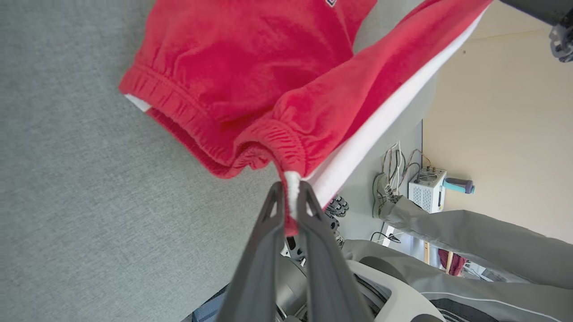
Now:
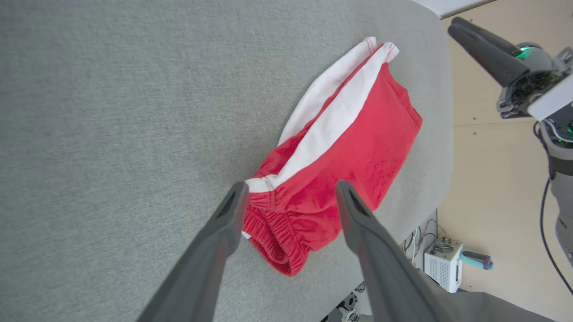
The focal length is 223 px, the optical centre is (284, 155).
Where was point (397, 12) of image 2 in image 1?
out of view
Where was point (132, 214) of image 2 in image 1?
[44, 61]
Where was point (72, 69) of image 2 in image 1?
out of view
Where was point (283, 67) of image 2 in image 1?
out of view
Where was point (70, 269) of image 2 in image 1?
out of view
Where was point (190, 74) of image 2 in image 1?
out of view
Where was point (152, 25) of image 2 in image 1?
out of view
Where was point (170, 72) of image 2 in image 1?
out of view
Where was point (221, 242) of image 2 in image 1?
on the gripper
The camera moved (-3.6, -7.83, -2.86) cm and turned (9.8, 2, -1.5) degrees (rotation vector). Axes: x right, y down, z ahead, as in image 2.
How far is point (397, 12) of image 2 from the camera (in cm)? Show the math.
Match in image 1: out of view, so can't triangulate
Estimated depth ~ 37.9 cm
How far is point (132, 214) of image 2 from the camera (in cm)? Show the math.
Match in image 1: (44, 61)
Lens distortion: too large to triangulate
Estimated depth ~ 15.2 cm
